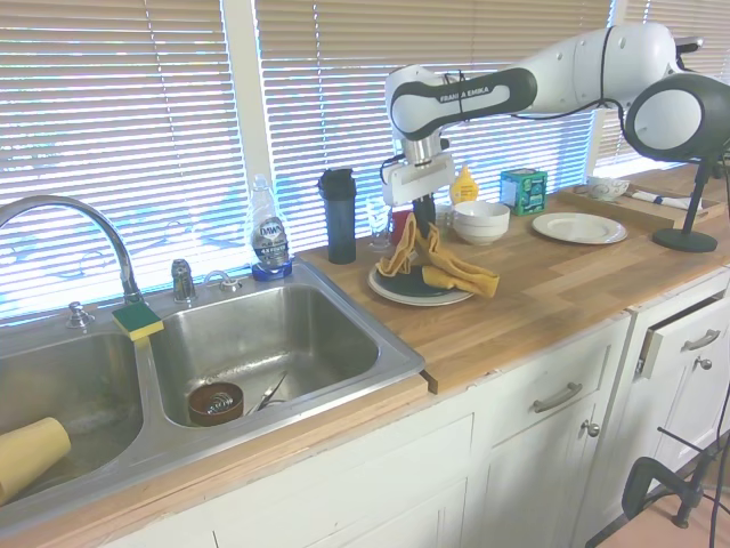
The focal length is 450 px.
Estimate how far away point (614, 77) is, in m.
0.616
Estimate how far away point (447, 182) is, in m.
1.003
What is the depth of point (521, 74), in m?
0.664
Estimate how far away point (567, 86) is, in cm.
65.7
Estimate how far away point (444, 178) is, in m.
0.994
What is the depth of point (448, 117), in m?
0.744
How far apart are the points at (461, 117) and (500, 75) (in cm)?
8.3
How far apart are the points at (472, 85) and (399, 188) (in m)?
0.263
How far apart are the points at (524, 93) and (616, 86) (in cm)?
12.1
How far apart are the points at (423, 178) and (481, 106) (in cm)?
26.0
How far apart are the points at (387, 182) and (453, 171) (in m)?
0.185
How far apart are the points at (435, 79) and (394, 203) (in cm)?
24.3
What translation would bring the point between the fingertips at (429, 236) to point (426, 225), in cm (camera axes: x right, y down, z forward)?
-1.1, -2.3, -2.5
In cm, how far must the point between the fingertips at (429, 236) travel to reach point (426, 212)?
6.2
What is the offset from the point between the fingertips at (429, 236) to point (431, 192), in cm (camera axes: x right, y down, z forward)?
-0.1, -9.3, -4.2
